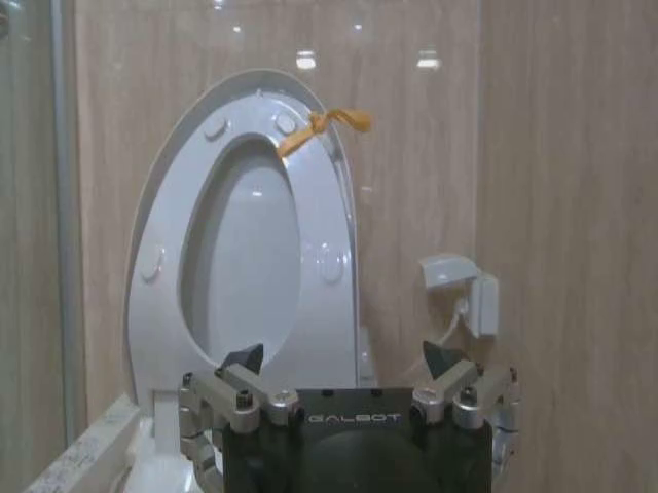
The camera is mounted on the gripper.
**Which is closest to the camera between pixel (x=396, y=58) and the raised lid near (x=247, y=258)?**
The raised lid near (x=247, y=258), by the look of it.

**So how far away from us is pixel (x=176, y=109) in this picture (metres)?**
0.865 m, roughly.

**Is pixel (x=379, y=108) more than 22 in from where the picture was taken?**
yes

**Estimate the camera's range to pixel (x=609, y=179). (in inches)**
Pixel (x=609, y=179) sits about 15.5 in away.

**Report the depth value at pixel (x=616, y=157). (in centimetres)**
It's 38.2 cm away.

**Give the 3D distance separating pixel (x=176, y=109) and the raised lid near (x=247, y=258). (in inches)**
Roughly 18.9 in in a straight line.

